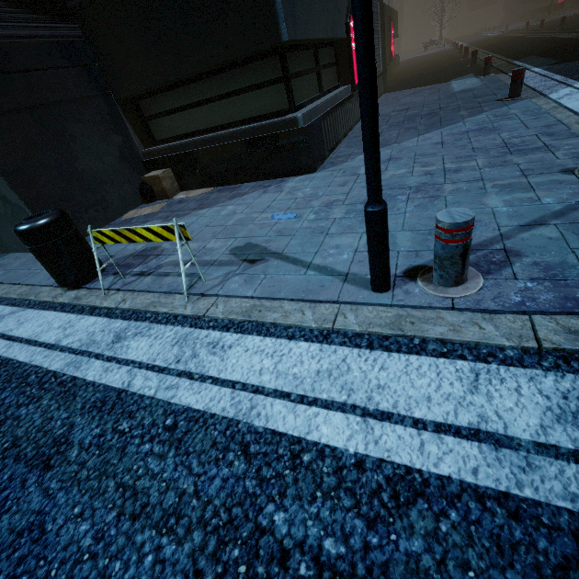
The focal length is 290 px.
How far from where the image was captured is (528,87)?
7489 millimetres

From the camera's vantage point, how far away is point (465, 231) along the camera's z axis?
6.45ft

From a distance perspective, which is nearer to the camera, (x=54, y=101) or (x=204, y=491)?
(x=204, y=491)

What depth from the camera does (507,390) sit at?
5.25ft

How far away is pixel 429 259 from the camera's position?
8.52ft

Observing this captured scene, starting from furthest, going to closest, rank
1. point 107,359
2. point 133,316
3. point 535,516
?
point 133,316, point 107,359, point 535,516

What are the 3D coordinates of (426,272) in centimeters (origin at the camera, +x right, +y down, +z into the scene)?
(113, -14, 243)

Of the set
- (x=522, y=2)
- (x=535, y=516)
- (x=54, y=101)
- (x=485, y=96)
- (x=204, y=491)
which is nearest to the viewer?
(x=535, y=516)

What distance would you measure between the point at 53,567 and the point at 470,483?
6.57 ft

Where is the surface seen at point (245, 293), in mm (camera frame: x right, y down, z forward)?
(-425, 40, 2844)

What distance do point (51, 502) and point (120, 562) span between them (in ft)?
2.17

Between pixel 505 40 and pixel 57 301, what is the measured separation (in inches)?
1249

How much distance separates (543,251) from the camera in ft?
7.67

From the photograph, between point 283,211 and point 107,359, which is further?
point 283,211

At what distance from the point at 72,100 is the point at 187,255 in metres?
4.32

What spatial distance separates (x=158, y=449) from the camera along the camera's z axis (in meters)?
1.79

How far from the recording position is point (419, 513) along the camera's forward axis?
1268mm

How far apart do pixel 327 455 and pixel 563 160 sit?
441 centimetres

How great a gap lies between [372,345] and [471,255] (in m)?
1.24

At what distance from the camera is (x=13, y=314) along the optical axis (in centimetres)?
383

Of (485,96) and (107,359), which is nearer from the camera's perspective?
(107,359)

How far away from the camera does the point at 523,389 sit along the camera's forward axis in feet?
5.21

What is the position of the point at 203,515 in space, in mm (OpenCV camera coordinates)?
(-425, 1113, 1453)
